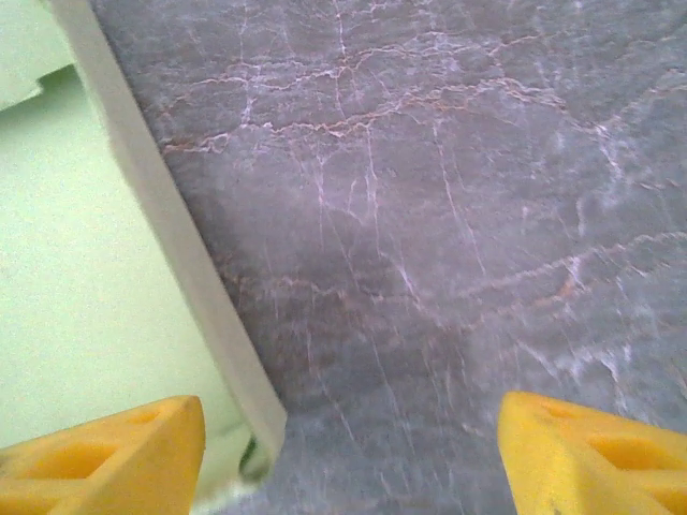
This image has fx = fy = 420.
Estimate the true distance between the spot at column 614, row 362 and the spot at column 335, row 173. 0.107 meters
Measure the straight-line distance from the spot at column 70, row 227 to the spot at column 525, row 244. 0.145 meters
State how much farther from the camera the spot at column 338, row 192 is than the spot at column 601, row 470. 0.073 meters
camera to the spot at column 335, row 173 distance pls 0.134 meters
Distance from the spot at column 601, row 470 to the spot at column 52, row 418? 0.148 meters
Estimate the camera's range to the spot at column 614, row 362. 0.132 meters
